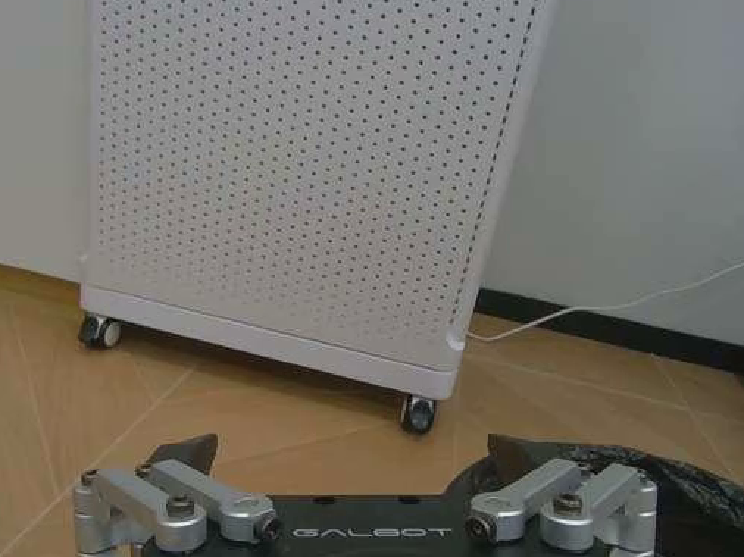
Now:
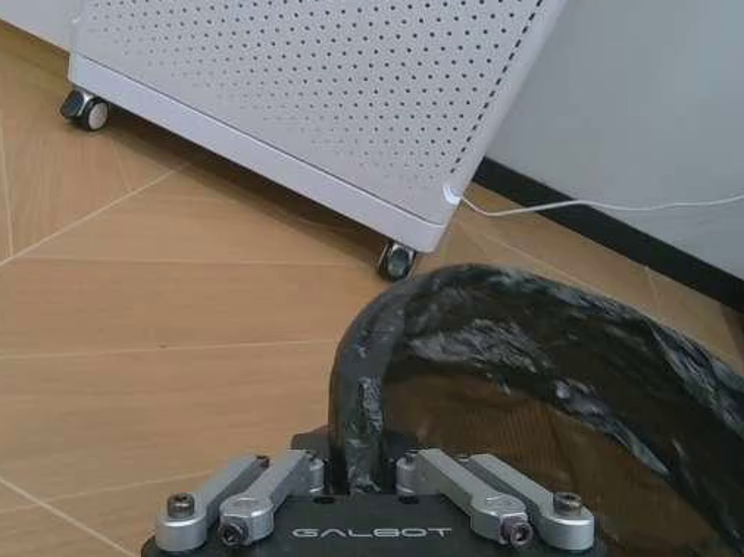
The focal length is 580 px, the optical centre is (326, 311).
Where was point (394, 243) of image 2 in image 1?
[413, 396]
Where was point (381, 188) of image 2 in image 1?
[388, 350]
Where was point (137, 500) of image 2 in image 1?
out of view
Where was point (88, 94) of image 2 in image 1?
[101, 317]
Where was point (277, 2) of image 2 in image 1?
[261, 211]
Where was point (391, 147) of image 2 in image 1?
[390, 312]
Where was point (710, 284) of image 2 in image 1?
[720, 357]
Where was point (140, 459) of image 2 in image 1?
out of view
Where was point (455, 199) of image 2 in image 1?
[459, 345]
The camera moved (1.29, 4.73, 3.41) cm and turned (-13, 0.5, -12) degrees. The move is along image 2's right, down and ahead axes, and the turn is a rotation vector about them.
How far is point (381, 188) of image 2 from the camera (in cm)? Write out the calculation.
Same point in image 1: (388, 350)
Lens distortion: small
Corrected for the turn = (388, 350) rotated by (13, -0.5, 12) degrees = (388, 230)
Shift in y = 230 - 188 = 42 px
Pixels from centre = 230 - 311 = -81 px
Depth = (focal length * move down - pixels from centre * move ahead) / shift = (580 * 4.73 - (-81) * 3.41) / 42 = (2743.4 - (-276.21)) / 42 = 3019.61 / 42 = 71.9 cm
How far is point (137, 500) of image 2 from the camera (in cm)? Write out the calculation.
Same point in image 1: out of view, so can't triangulate
Estimated depth ~ 41.1 cm
